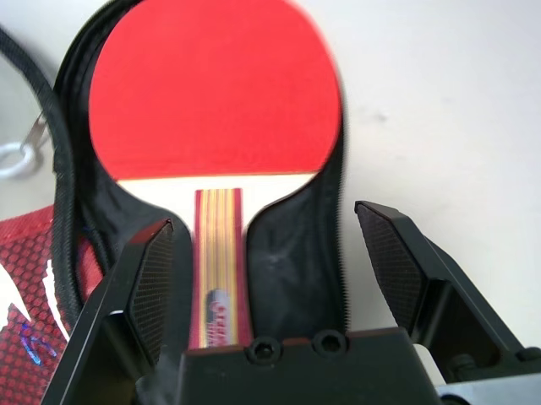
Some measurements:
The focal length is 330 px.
### If I'm looking through this camera, how far away is the surface at x=406, y=245?
9.3 centimetres.

### How far back from the lens is the surface at x=120, y=334?
7.9 centimetres.

### Tell me the distance from the viewpoint to the surface at x=212, y=368.
6.0 centimetres.

### Looking at this photo, what's the depth of the surface at x=388, y=343?
6.2 centimetres.

### How far does the surface at x=506, y=361 lie from the point of view of this shot?
6.4 centimetres.

### Tell me the distance from the viewpoint to the surface at x=132, y=312.
7.9 centimetres.

### The surface at x=132, y=312 is how far from the surface at x=506, y=361?
8.0 centimetres.

### What's the depth to the surface at x=68, y=386?
6.1 centimetres.

